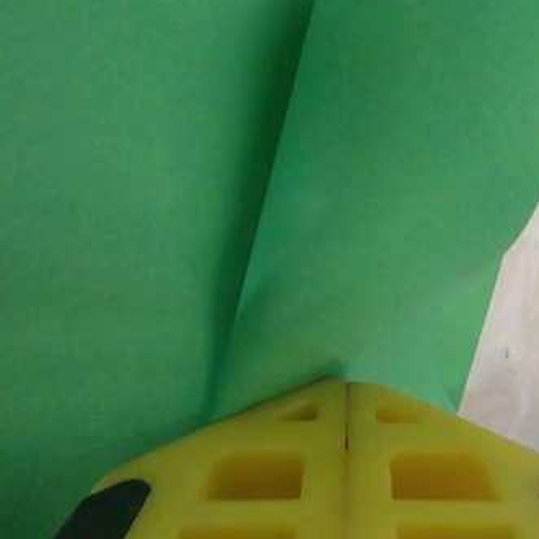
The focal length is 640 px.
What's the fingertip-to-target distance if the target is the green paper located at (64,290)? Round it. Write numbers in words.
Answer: Two inches.
